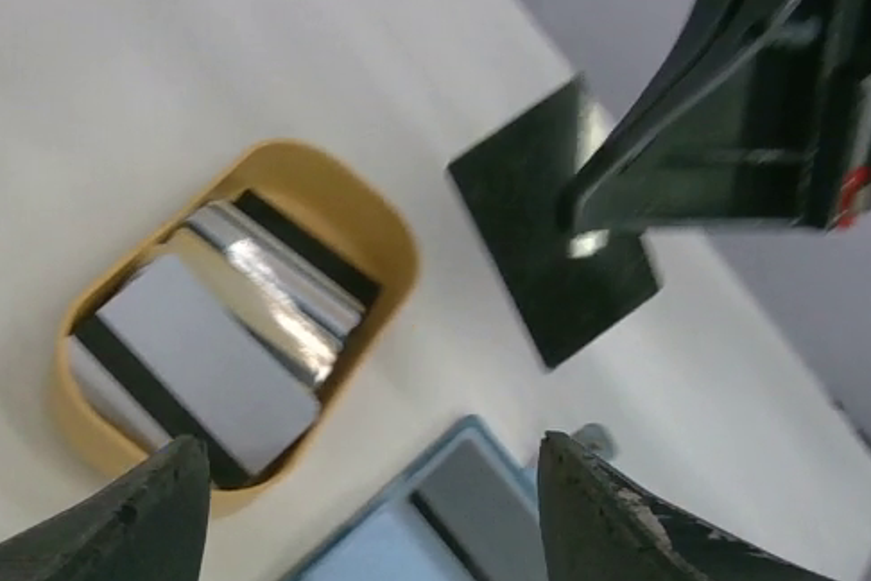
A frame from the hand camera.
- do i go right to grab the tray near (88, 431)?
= no
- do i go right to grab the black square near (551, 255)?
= yes
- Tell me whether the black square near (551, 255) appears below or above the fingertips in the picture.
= above
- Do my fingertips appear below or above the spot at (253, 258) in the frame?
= below
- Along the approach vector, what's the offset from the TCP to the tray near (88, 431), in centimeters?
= 7.7
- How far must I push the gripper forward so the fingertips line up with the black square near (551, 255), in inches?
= 4.3
